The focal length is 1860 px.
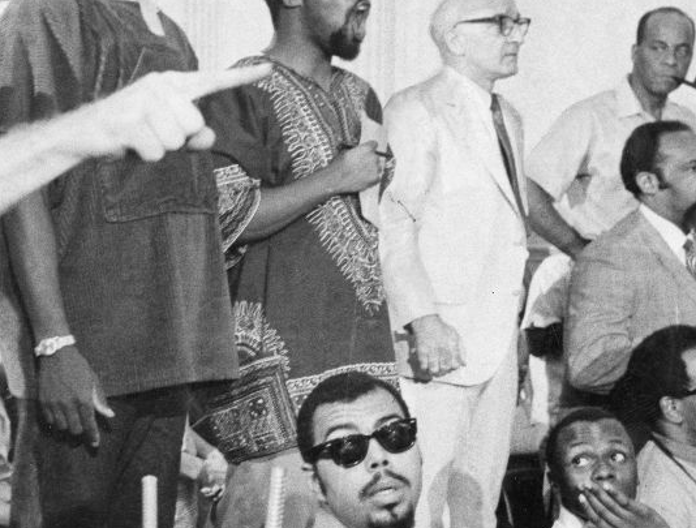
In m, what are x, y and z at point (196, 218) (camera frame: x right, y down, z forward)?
(-0.29, -0.09, 3.59)

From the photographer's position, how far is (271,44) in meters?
3.69

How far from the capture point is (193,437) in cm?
360

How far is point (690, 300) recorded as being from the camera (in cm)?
392

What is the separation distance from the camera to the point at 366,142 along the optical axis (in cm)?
376

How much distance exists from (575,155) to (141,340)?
3.25 ft

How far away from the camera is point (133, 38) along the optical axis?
3.54 m

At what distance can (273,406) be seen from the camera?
3.60 m

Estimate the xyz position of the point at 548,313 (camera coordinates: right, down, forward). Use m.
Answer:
(0.41, 0.10, 3.89)

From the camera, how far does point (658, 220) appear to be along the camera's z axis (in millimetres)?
3932

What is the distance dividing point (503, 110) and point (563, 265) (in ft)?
1.13

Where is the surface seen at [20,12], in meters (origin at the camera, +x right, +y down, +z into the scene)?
(-0.62, -0.47, 3.50)

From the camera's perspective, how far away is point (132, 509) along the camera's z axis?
138 inches

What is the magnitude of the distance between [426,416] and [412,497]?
0.34 m

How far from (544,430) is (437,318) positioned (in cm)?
32

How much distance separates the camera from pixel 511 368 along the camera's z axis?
3846 mm

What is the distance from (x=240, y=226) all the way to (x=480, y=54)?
0.61 metres

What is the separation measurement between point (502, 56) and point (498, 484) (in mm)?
860
